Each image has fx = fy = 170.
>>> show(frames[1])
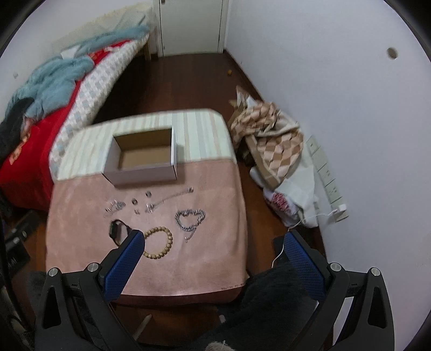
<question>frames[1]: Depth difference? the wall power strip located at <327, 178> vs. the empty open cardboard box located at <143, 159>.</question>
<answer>23.5 centimetres</answer>
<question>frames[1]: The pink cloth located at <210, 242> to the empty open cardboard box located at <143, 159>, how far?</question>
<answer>28.3 centimetres</answer>
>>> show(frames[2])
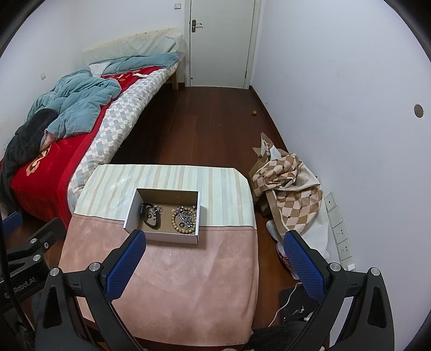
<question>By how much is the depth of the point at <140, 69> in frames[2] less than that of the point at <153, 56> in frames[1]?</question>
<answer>45.0 centimetres</answer>
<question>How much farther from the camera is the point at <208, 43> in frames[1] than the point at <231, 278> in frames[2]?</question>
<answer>136.2 centimetres</answer>
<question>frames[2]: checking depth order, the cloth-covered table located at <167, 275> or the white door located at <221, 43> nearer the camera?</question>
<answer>The cloth-covered table</answer>
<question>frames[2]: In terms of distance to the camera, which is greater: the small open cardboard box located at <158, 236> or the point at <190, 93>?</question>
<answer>The point at <190, 93></answer>
